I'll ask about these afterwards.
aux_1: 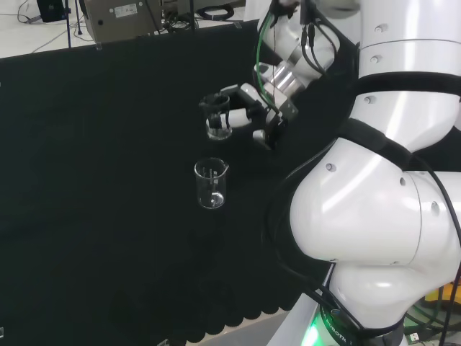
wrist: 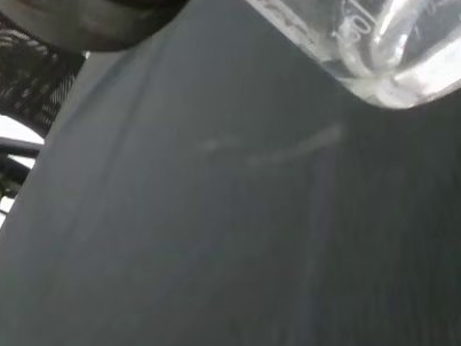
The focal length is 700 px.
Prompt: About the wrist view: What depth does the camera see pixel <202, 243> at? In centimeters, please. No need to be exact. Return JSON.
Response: {"answer_cm": 27}

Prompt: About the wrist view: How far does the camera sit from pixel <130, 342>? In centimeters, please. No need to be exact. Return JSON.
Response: {"answer_cm": 27}

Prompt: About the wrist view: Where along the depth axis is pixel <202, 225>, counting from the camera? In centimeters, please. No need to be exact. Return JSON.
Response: {"answer_cm": 28}

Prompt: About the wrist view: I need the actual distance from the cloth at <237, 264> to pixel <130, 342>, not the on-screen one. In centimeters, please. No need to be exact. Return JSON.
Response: {"answer_cm": 7}

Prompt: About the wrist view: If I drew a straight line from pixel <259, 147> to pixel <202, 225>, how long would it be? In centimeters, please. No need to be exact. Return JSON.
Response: {"answer_cm": 4}

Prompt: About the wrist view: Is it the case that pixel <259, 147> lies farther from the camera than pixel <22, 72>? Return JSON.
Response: {"answer": false}

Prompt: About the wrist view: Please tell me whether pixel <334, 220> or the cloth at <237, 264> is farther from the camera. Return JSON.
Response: {"answer": "cloth at <237, 264>"}

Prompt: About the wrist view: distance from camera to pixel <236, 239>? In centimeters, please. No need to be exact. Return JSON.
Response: {"answer_cm": 25}

